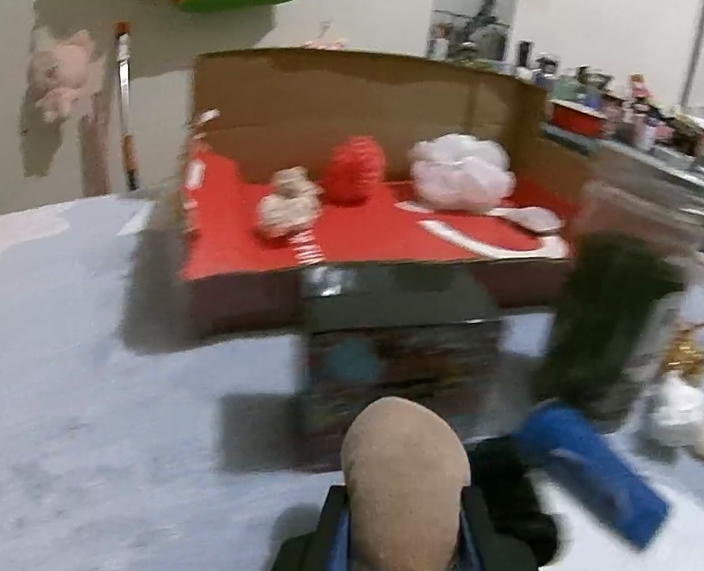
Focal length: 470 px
Query: Which has the larger depth value, the spot at pixel (x=421, y=270) or the spot at pixel (x=191, y=529)? Reply in plain English.
Result: From the camera's viewpoint, the farther of the spot at pixel (x=421, y=270) and the spot at pixel (x=191, y=529) is the spot at pixel (x=421, y=270).
Query: Which object has the greater depth, the spot at pixel (x=538, y=469) or the spot at pixel (x=292, y=547)? Reply in plain English.
Result: Of the two, the spot at pixel (x=538, y=469) and the spot at pixel (x=292, y=547), the farther is the spot at pixel (x=538, y=469).
Query: Range to the spot at pixel (x=584, y=448)? Reply in plain English.
Result: The picture puts the spot at pixel (x=584, y=448) at a depth of 6.3 inches.
